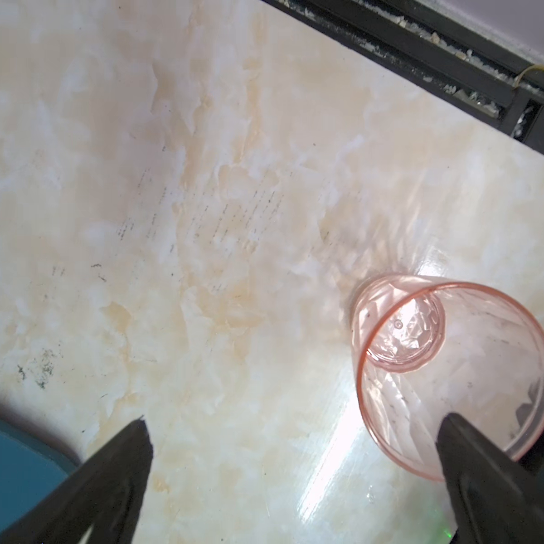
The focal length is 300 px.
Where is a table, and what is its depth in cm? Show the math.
Location: (108, 188)
Endpoints: (72, 446), (303, 25)
Size in the image = √((303 - 72)² + (446 - 25)²) = 480 px
Actual size ≈ 30.3 cm
Depth = focal length · actual size / size in the image = 300 · 30.3 / 480 = 18.9 cm
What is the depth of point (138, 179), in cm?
19.7
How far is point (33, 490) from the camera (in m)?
0.21
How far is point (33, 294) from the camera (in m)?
0.21
